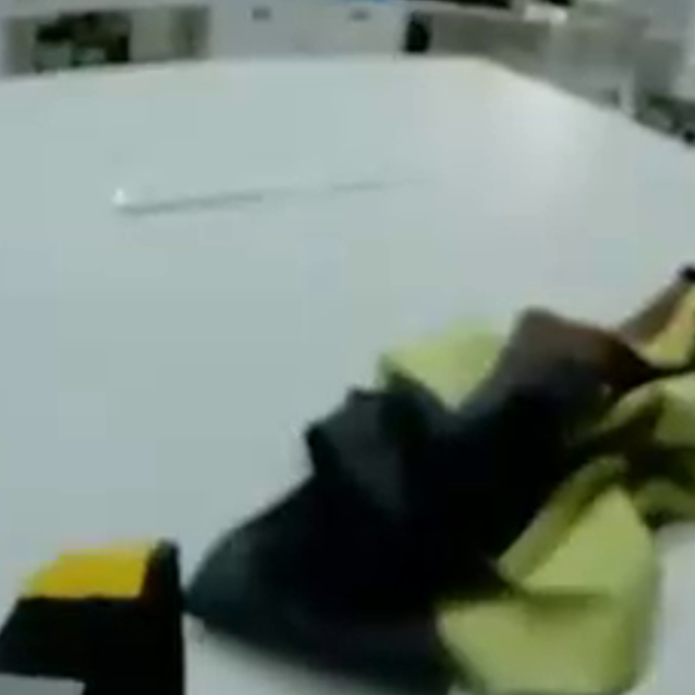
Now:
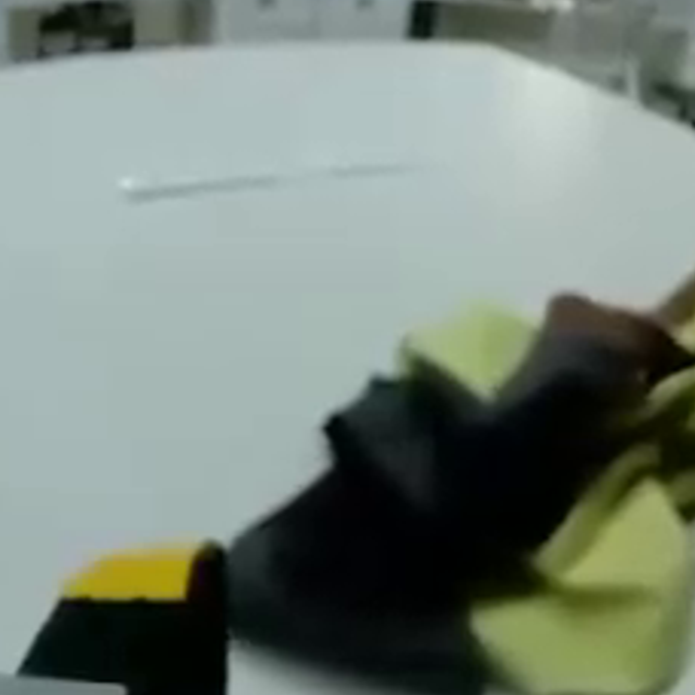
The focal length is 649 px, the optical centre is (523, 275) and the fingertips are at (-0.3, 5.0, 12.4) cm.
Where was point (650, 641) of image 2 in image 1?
[611, 644]
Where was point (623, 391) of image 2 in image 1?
[588, 404]
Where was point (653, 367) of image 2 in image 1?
[618, 380]
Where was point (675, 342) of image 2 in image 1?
[639, 357]
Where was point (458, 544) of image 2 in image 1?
[427, 548]
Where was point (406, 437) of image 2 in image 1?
[380, 446]
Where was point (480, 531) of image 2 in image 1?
[447, 537]
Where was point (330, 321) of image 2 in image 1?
[312, 336]
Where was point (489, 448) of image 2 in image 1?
[456, 458]
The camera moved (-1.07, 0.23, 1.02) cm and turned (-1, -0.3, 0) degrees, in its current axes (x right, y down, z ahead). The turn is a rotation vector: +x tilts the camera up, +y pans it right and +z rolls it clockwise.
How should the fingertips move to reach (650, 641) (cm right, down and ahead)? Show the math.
Same point in image 1: (611, 644)
Lens distortion: too large to triangulate
Depth by eye: about 18.6 cm
Right of the camera: about 4.2 cm
Down from the camera: about 12.1 cm
Offset = (right, down, depth) - fingertips = (4.2, 12.1, 18.6) - (-0.3, 5.0, 12.4) = (4.5, 7.1, 6.2) cm
Would closing now pinch that exact spot? no
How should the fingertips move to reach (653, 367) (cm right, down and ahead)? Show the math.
Same point in image 1: (618, 380)
Lens distortion: small
Corrected for the turn = (618, 380) rotated by (1, 0.3, 0) degrees = (621, 368)
Parallax in x = 621 - 653 = -32 px
Pixels from centre = 621 - 523 = 98 px
Depth = (focal length * move right - pixels from centre * move ahead) / parallax = (649 * (-1.07) - 98 * 1.02) / (-32) = (-694.43 - 99.96) / (-32) = -794.39 / (-32) = 24.8 cm
Right of the camera: about 5.1 cm
Down from the camera: about 3.6 cm
Offset = (right, down, depth) - fingertips = (5.1, 3.6, 24.8) - (-0.3, 5.0, 12.4) = (5.4, -1.4, 12.4) cm
Would closing now pinch that exact spot? no
